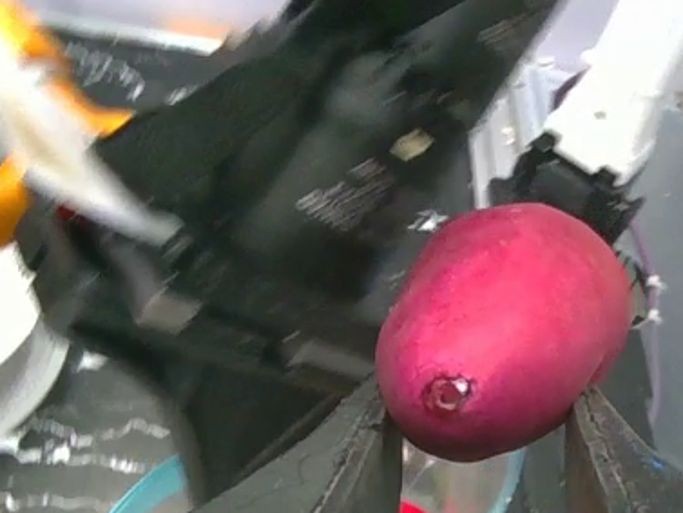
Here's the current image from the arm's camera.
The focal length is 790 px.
Given the spot at pixel (133, 455) and the spot at pixel (383, 434), the farther one from the lens is the spot at pixel (133, 455).
Given the spot at pixel (258, 479) and the spot at pixel (82, 428), the farther one from the lens is the spot at pixel (82, 428).
Given the spot at pixel (71, 4) and the spot at pixel (51, 309), the farther one from the lens is the spot at pixel (71, 4).
